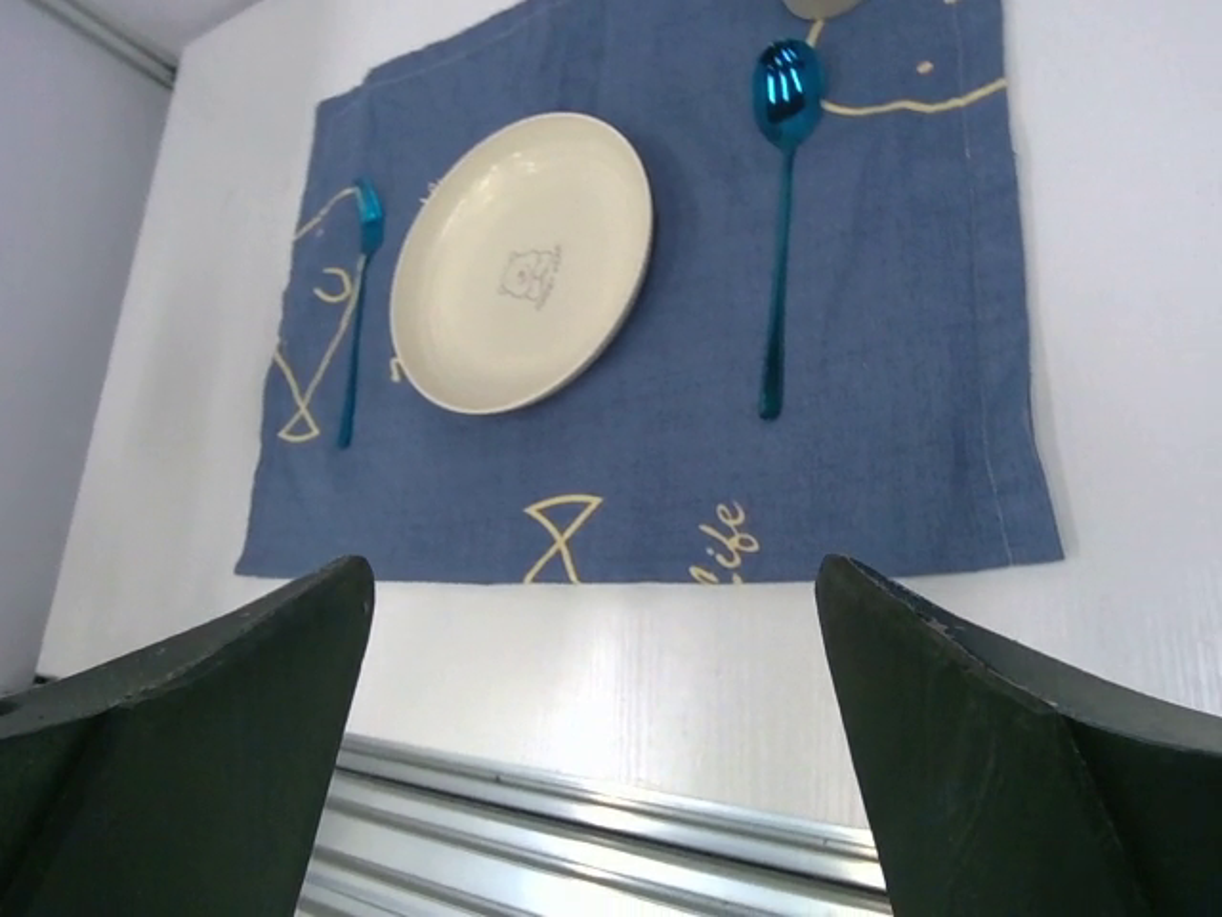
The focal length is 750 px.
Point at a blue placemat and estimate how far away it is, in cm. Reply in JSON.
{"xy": [646, 472], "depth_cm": 40.3}
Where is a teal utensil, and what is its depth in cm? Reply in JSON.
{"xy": [787, 85], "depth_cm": 39.0}
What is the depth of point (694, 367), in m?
0.403
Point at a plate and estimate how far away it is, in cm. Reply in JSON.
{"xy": [524, 256], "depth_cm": 48.4}
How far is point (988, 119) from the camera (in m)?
0.352
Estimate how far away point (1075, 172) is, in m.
0.326
